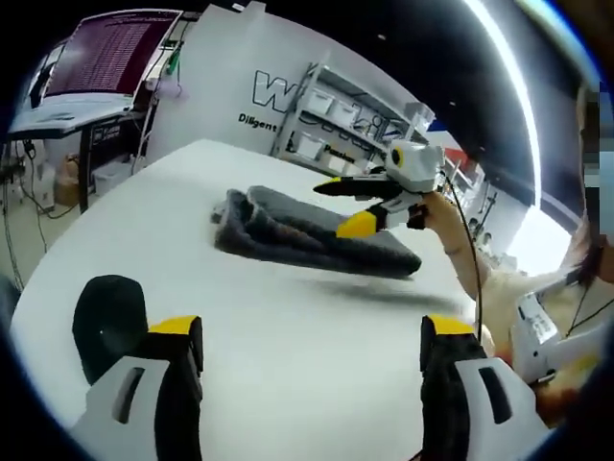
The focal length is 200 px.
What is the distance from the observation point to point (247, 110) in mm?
2215

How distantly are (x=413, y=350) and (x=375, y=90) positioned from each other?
3432 mm

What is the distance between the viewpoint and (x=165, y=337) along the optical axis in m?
0.064

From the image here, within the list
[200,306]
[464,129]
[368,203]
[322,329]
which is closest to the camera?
[200,306]

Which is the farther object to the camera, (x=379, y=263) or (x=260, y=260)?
(x=379, y=263)

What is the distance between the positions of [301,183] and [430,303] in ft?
1.908

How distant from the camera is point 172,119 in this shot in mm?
1830

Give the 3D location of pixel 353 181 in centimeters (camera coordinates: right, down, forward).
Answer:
(7.2, -8.3, 33.2)

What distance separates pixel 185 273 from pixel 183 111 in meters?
2.685

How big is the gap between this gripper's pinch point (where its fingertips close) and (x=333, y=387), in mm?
82

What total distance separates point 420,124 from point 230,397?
3.356 meters

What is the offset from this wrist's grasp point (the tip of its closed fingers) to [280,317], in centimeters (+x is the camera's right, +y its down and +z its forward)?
(-2.6, 3.3, 5.7)

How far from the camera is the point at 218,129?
219.3 cm

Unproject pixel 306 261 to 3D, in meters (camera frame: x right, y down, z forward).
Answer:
(-0.006, 0.044, 0.280)

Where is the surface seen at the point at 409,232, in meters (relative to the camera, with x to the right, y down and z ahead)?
(0.414, 0.012, 0.787)

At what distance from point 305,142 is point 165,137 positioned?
6.029 ft

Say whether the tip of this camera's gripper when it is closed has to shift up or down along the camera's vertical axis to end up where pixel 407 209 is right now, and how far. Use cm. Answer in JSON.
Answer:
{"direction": "up", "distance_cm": 7.6}

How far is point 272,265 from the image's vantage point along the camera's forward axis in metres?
0.250

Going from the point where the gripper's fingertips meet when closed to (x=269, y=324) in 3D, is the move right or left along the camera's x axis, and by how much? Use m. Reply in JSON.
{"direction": "left", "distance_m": 0.035}

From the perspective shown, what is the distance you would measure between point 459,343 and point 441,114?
14.541 ft

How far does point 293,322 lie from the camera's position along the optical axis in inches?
7.18

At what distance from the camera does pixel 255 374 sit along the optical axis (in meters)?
0.119

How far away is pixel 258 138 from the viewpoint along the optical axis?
246.1 centimetres

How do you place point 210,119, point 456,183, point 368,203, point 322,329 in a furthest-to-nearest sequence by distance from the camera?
point 456,183 > point 210,119 > point 368,203 > point 322,329

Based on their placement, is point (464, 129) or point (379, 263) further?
point (464, 129)

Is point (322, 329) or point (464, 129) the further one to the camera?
point (464, 129)

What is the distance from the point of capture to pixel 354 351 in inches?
6.83
